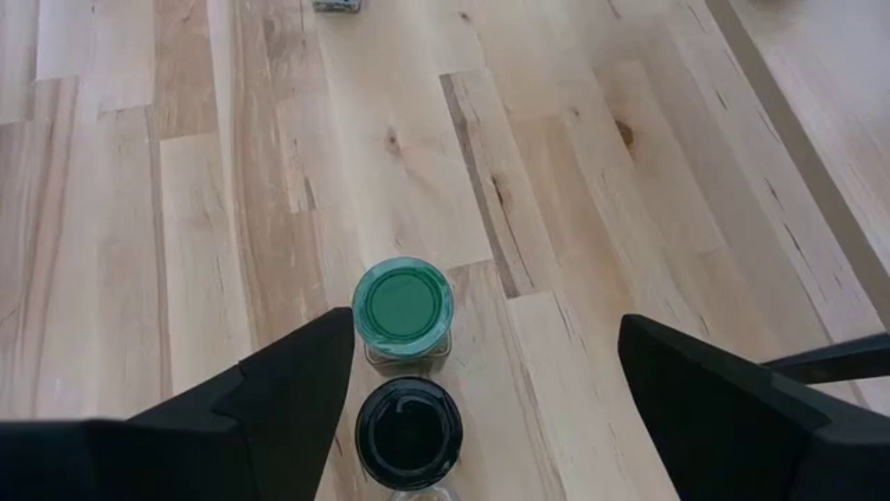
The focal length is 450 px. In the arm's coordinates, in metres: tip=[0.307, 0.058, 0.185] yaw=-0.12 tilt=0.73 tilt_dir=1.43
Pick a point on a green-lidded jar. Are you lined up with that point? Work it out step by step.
Green-lidded jar: at (403, 304)
Where the gripper would land if it went straight down: (457, 392)
Offset right in the picture ≈ -0.028 m
Offset up in the picture ≈ 0.030 m
Picture right, in the arm's axes = (cos(yaw), sin(yaw)) = (cos(-0.12), sin(-0.12)) = (0.993, -0.120)
Picture up, in the arm's axes = (-sin(yaw), cos(yaw)) = (0.120, 0.993)
Move = offset right × picture right + offset up × picture up = -0.028 × (0.993, -0.120) + 0.030 × (0.120, 0.993) = (-0.024, 0.033) m
New position = tip + move = (0.307, 0.058) + (-0.024, 0.033) = (0.283, 0.091) m
Length of the move = √((-0.024)² + 0.033²) = 0.041 m
Lined up (within 0.02 m)? 0.041 ≥ 0.02, so no
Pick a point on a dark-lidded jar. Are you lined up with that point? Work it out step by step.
Dark-lidded jar: at (408, 432)
Where the gripper would land if it went straight down: (457, 392)
Offset right in the picture ≈ -0.024 m
Offset up in the picture ≈ -0.023 m
Picture right, in the arm's axes = (cos(yaw), sin(yaw)) = (cos(-0.12), sin(-0.12)) = (0.993, -0.120)
Picture up, in the arm's axes = (-sin(yaw), cos(yaw)) = (0.120, 0.993)
Move = offset right × picture right + offset up × picture up = -0.024 × (0.993, -0.120) + (-0.023) × (0.120, 0.993) = (-0.027, -0.020) m
New position = tip + move = (0.307, 0.058) + (-0.027, -0.020) = (0.280, 0.038) m
Length of the move = √((-0.027)² + (-0.020)²) = 0.034 m
Lined up (within 0.02 m)? 0.034 ≥ 0.02, so no
